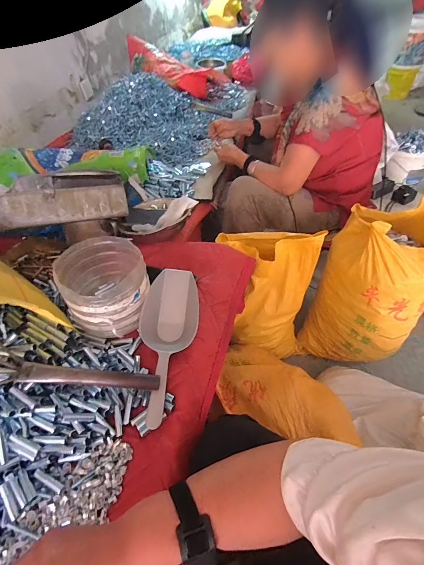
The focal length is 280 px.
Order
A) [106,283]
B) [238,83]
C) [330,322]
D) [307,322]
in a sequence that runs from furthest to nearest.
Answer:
[238,83] > [307,322] > [330,322] > [106,283]

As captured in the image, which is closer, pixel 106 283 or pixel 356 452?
pixel 356 452

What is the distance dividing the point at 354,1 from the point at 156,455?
192.7 cm

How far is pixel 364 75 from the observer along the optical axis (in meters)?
1.441

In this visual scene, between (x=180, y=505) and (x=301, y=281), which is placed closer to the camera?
(x=180, y=505)

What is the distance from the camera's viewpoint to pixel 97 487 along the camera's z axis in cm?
39.4

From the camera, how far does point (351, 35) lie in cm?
138.2

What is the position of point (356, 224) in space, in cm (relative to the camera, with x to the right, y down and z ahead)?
(38.4, -15.4, 74.7)

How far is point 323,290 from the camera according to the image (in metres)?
0.872

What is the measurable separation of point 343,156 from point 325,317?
0.496 metres

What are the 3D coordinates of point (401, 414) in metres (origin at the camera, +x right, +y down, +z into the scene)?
(0.477, 0.333, 0.707)

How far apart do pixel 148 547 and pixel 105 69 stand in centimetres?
191.2

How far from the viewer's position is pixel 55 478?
0.405 metres

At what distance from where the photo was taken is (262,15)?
0.704 m

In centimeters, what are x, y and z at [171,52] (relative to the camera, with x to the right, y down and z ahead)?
(-30.8, -172.8, 210.8)

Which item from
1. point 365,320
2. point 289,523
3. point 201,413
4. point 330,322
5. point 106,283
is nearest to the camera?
point 289,523

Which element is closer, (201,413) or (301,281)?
(201,413)

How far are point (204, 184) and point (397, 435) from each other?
0.891 metres

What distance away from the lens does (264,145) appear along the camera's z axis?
3.802 ft

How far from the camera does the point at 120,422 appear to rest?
453 mm

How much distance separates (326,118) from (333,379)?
74.2 centimetres

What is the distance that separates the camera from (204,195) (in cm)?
91.9

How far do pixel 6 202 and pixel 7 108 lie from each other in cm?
78.5
